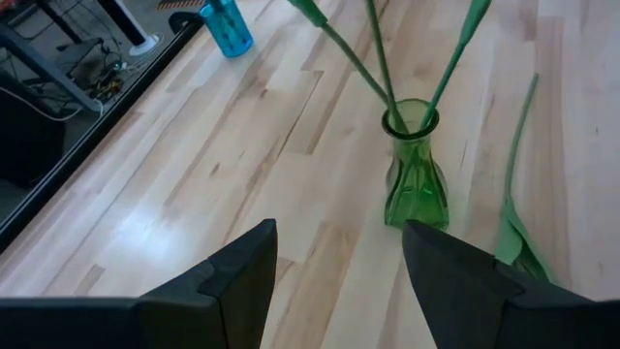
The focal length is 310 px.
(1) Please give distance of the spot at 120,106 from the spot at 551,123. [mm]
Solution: ~647 millimeters
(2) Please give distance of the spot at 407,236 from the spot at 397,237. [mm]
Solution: ~201 millimeters
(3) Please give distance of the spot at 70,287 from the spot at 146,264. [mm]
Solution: ~106 millimeters
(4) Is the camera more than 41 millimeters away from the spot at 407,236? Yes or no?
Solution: yes
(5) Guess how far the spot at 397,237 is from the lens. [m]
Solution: ~0.294 meters
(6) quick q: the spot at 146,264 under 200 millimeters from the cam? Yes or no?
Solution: no
